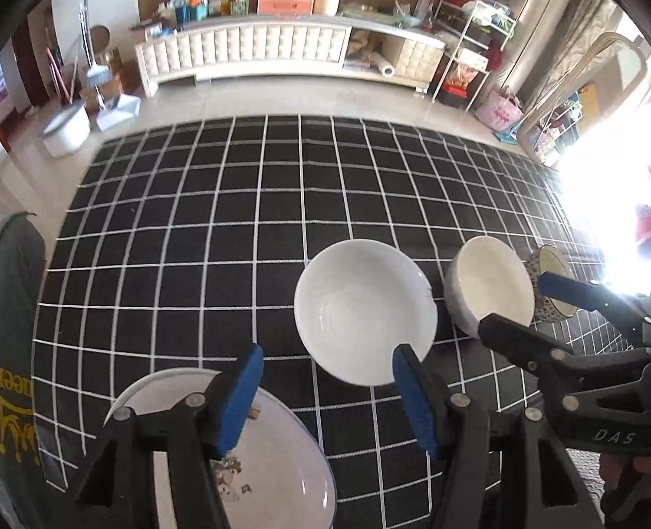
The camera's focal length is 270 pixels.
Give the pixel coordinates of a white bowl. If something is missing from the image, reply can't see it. [366, 312]
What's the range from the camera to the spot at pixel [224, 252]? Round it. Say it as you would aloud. Twenty-five centimetres
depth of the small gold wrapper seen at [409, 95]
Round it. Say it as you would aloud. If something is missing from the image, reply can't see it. can't see it
